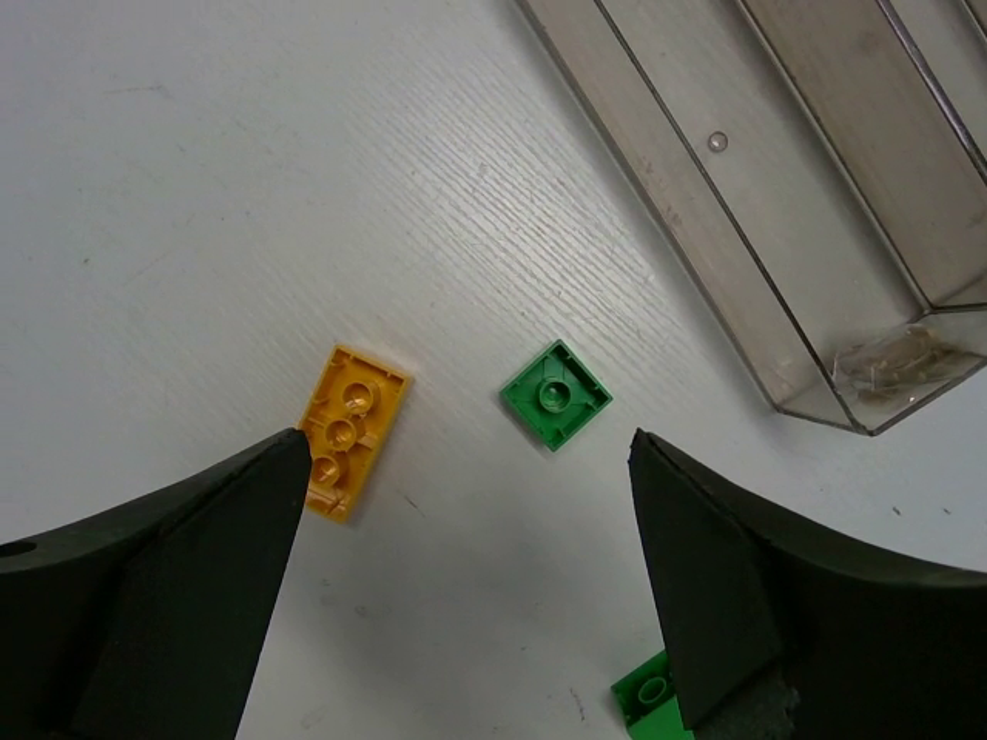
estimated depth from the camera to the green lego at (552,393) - 24 cm
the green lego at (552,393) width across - 3 cm
